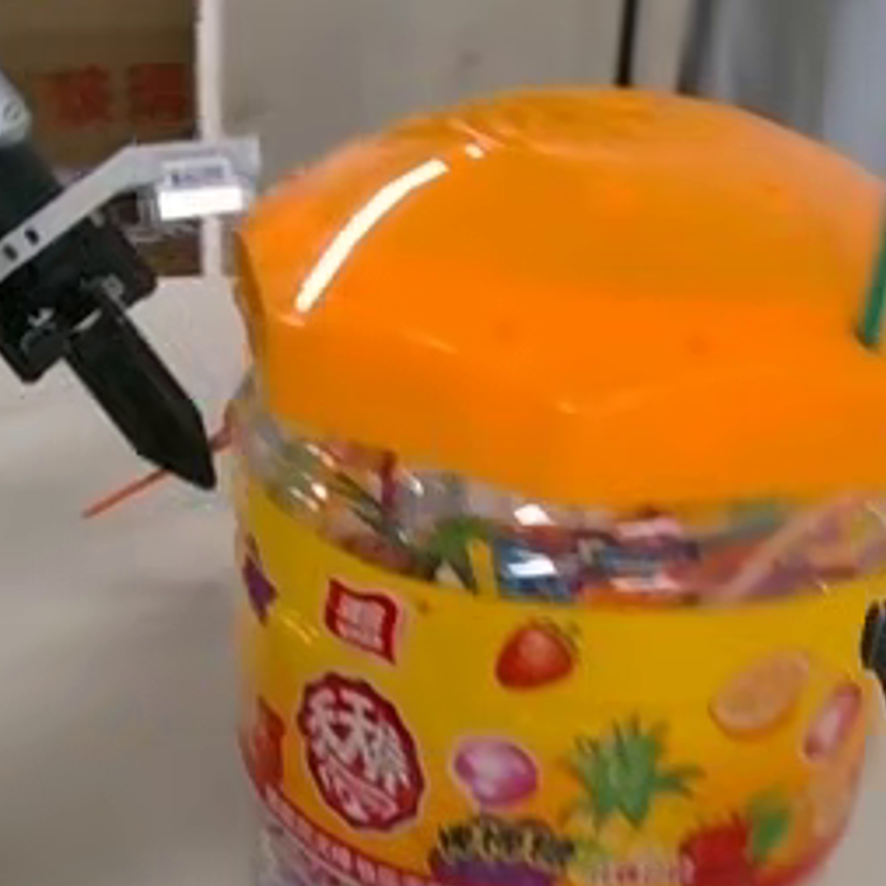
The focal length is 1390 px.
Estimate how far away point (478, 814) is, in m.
0.258
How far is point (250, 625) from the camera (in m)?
0.287
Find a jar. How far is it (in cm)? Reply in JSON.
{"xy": [590, 488], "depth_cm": 22.1}
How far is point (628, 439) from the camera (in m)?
0.217
